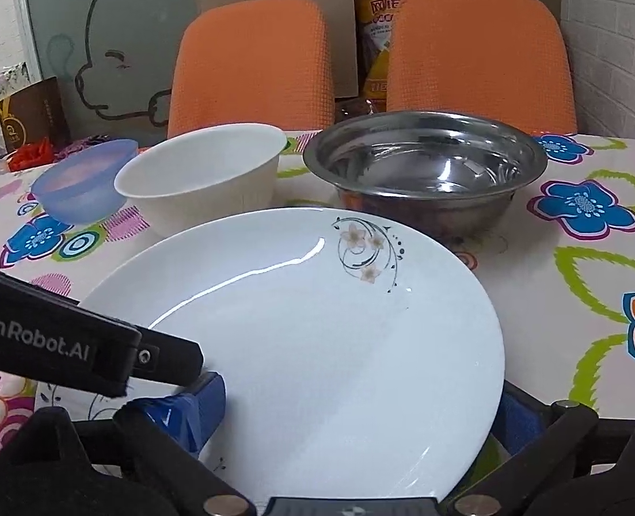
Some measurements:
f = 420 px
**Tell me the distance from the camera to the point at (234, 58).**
About 31.1 inches

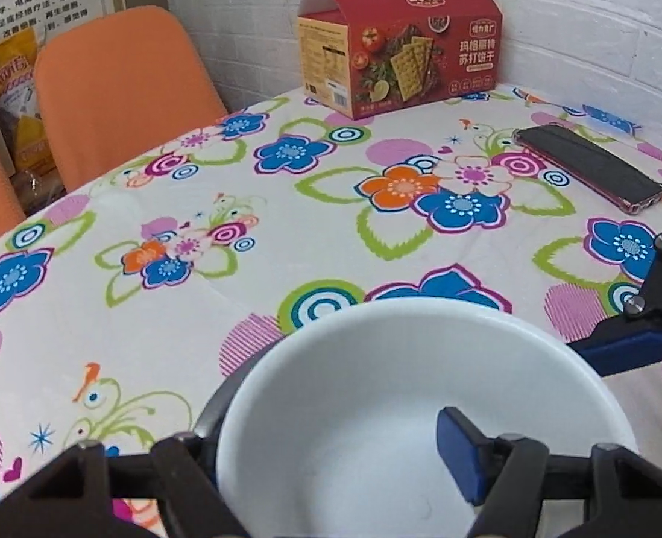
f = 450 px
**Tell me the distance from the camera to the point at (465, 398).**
About 5.8 inches

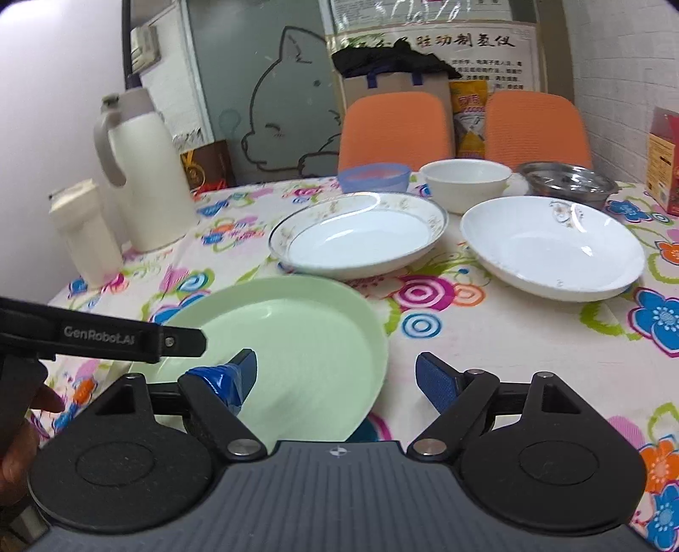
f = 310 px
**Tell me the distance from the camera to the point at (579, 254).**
About 9.6 inches

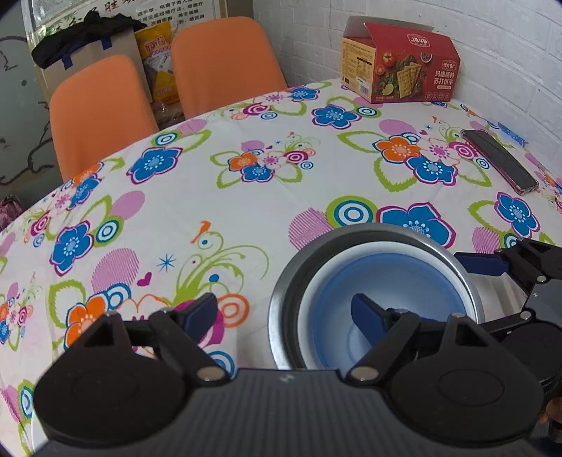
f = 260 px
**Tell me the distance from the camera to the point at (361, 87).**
About 16.8 inches

